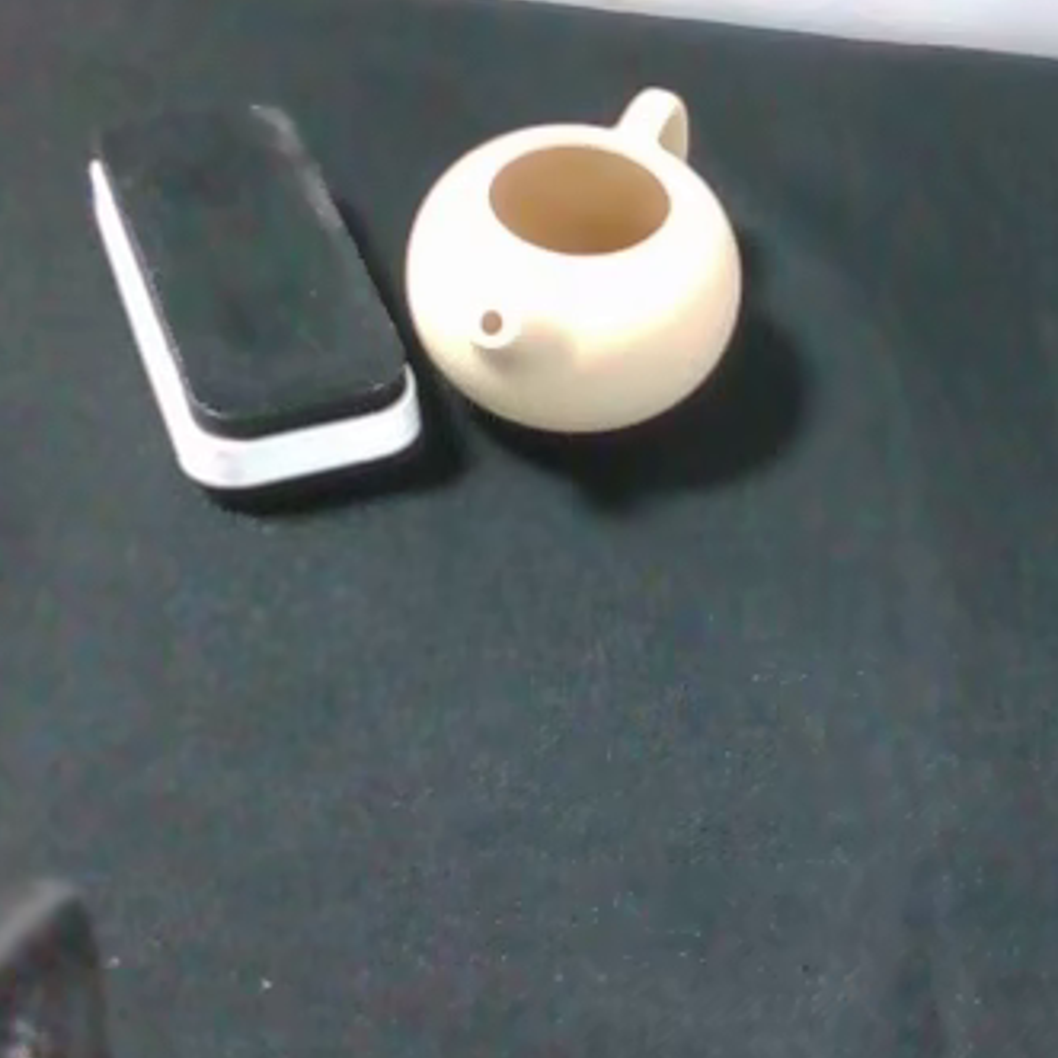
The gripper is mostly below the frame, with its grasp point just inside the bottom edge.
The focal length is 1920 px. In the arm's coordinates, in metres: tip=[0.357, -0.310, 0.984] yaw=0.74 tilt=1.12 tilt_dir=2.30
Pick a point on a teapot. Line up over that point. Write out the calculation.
Teapot: pixel (576, 279)
Spot straight below the gripper: below the picture
Offset right in the picture ≈ -0.046 m
Offset up in the picture ≈ 0.297 m
Picture right, in the arm's axes = (cos(yaw), sin(yaw)) = (cos(0.74), sin(0.74)) = (0.738, 0.674)
Picture up, in the arm's axes = (-sin(yaw), cos(yaw)) = (-0.674, 0.738)
Move = offset right × picture right + offset up × picture up = -0.046 × (0.738, 0.674) + 0.297 × (-0.674, 0.738) = (-0.234, 0.188) m
Target = tip + move = (0.357, -0.310) + (-0.234, 0.188) = (0.123, -0.122) m
Length of the move = √((-0.234)² + 0.188²) = 0.300 m
Already lined up (within 0.02 m)? 0.300 ≥ 0.02, so no
